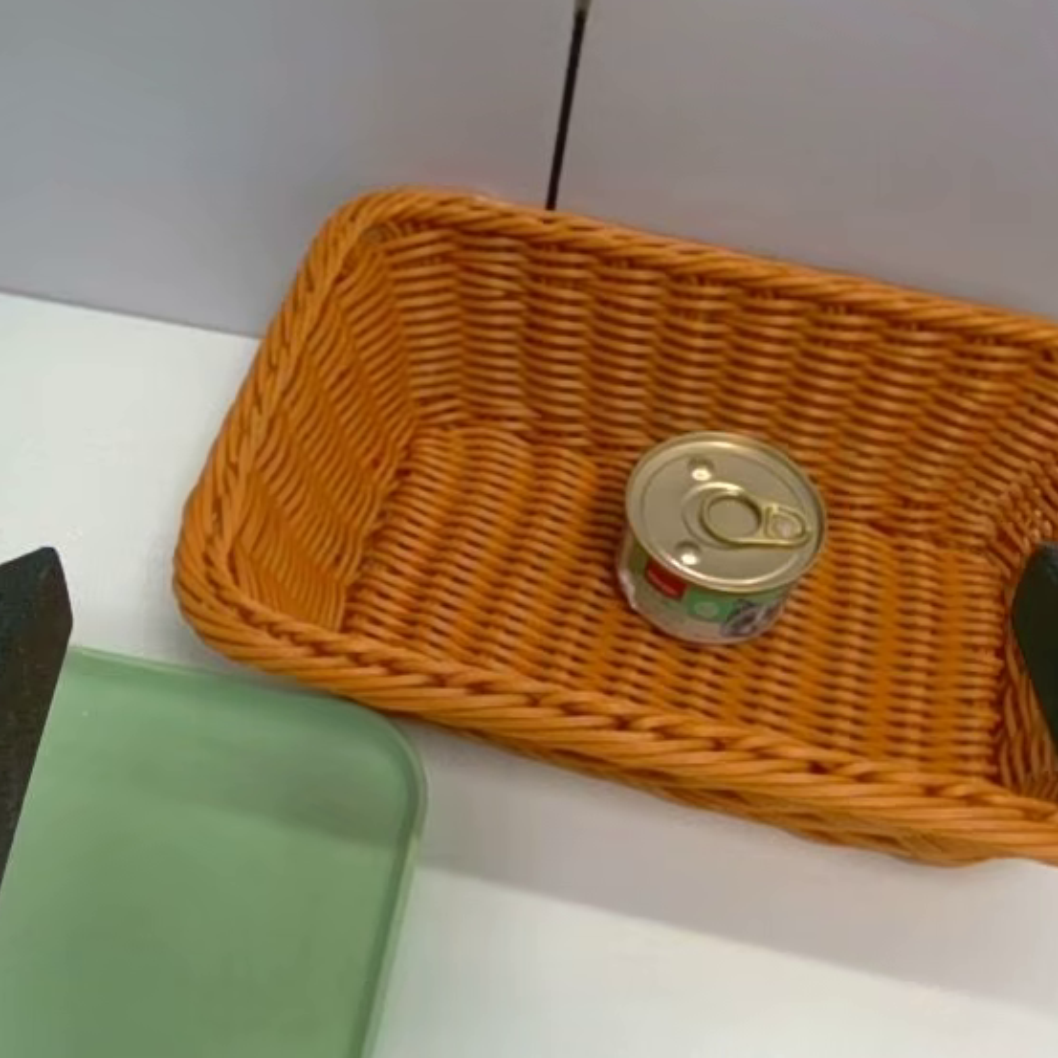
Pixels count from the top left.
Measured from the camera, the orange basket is 450 mm away.
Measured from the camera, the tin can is 410 mm away.
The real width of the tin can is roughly 65 mm.
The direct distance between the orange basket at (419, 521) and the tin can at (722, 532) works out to 108 mm.
